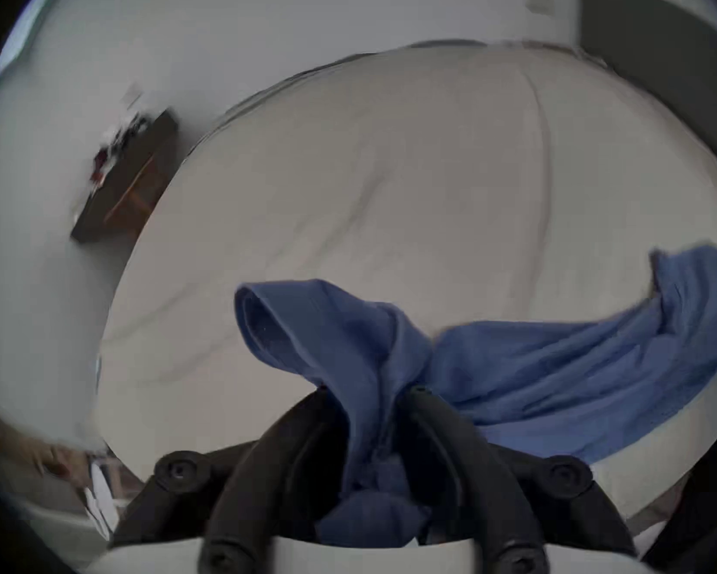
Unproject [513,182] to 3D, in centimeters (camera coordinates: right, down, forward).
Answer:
(20.0, -13.4, 25.8)

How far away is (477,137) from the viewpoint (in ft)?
1.033

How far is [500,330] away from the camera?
18.9cm

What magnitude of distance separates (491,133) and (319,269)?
346 mm

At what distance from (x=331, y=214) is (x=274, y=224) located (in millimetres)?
108

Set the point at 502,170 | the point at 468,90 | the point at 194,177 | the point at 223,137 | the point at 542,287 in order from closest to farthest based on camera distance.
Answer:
the point at 542,287 → the point at 502,170 → the point at 468,90 → the point at 194,177 → the point at 223,137

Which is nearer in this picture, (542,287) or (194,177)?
(542,287)

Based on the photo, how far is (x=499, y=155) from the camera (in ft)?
0.932

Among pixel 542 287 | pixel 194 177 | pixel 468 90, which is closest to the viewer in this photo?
pixel 542 287

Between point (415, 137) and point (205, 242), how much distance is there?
0.466 m

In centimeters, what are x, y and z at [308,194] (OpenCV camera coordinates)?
(-8.4, -15.1, 38.5)

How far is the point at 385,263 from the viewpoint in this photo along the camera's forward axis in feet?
0.909

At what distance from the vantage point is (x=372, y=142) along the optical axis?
0.395 m

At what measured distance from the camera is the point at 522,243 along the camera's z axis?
22.5cm

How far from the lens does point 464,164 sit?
299 millimetres

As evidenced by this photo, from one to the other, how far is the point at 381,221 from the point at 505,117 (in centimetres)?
31.7

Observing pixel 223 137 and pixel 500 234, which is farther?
pixel 223 137

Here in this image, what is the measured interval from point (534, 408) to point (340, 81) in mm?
962

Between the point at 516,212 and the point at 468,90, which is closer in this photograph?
the point at 516,212

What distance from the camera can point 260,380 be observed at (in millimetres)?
274

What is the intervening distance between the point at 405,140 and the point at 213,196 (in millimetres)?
498

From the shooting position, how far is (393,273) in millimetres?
268

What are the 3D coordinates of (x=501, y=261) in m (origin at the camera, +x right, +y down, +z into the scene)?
(0.149, -0.025, 0.227)
